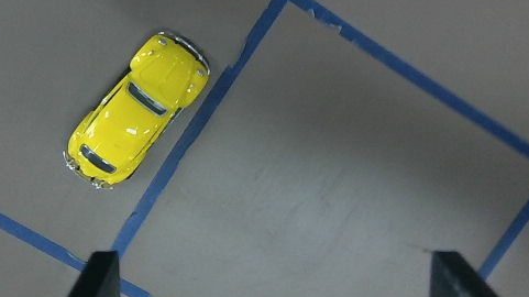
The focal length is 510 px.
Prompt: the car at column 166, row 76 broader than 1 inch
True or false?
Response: True

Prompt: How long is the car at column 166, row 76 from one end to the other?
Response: 4 inches

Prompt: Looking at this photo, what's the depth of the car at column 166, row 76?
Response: 12 inches

